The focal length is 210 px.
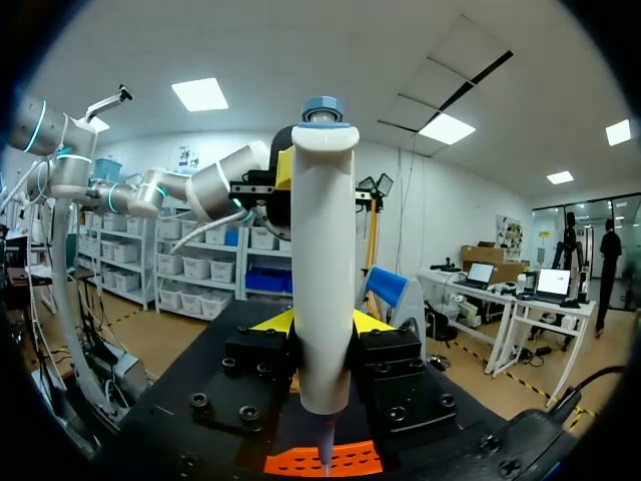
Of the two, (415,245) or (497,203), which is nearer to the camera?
(415,245)

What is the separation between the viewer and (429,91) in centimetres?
157.3

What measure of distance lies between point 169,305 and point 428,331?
9.123ft

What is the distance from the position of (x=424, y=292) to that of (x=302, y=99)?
9.734 feet

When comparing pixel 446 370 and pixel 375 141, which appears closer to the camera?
pixel 446 370

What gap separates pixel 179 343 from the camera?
148.0 cm

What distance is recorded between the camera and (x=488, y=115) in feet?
5.21

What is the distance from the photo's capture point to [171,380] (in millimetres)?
285

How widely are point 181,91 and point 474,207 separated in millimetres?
4794

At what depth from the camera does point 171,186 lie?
637 millimetres

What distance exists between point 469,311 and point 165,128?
5.35 m

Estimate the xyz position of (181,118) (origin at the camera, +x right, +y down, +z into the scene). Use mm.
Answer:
(-2060, -1662, 2186)

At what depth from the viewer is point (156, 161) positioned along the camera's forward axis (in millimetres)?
2435

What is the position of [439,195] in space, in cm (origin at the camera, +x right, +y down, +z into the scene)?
(186.5, -62.7, 305.9)

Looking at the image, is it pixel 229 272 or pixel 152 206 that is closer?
pixel 152 206

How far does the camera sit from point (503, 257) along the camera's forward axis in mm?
2940

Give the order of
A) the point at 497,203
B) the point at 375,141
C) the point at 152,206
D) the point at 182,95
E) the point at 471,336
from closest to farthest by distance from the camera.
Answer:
the point at 152,206
the point at 182,95
the point at 471,336
the point at 375,141
the point at 497,203

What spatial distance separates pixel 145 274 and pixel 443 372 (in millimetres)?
3569

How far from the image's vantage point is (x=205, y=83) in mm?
1536

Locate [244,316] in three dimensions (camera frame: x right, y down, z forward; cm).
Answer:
(-33.3, 34.0, 78.9)

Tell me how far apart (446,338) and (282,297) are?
1.84 metres

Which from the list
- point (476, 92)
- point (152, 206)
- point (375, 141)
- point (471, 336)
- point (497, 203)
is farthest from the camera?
point (497, 203)

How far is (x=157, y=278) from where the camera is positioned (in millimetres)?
2043
